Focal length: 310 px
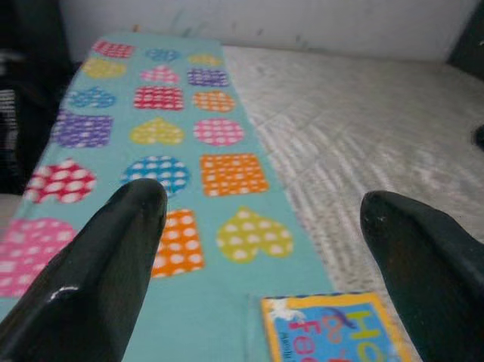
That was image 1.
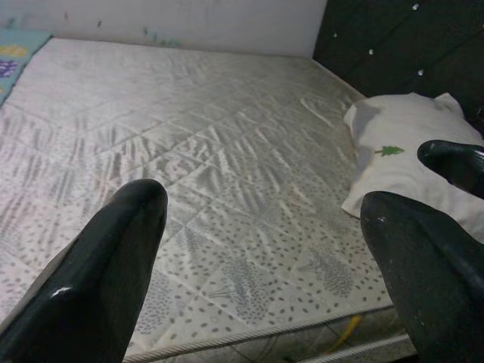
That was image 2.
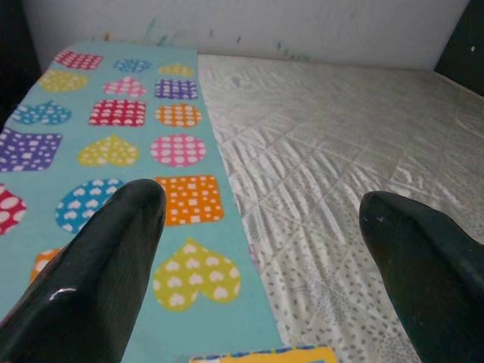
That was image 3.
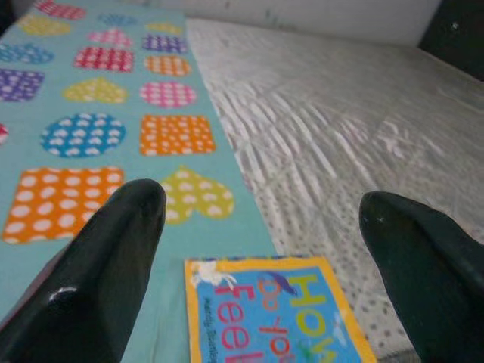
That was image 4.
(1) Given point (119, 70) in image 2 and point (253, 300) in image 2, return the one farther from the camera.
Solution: Point (119, 70) in image 2
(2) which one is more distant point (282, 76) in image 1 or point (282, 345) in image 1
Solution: Point (282, 76) in image 1
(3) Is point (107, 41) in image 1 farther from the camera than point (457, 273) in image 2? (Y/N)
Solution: Y
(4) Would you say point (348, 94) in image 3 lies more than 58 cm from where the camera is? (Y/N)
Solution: Y
